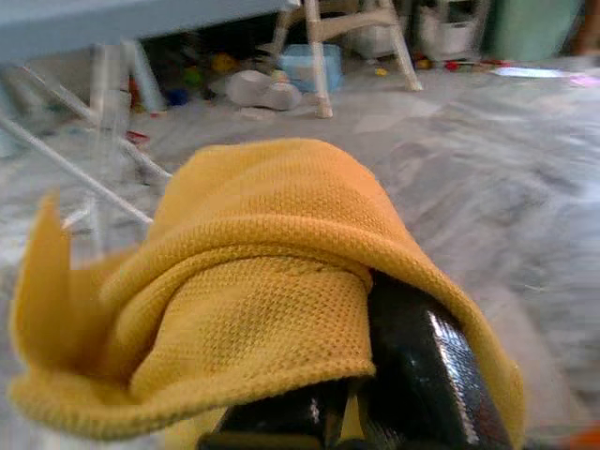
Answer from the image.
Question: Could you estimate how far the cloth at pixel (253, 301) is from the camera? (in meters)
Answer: 0.058

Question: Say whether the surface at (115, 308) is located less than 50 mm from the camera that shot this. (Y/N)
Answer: N

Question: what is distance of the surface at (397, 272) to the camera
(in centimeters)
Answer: 6.2

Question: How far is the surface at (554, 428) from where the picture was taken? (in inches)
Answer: 31.7

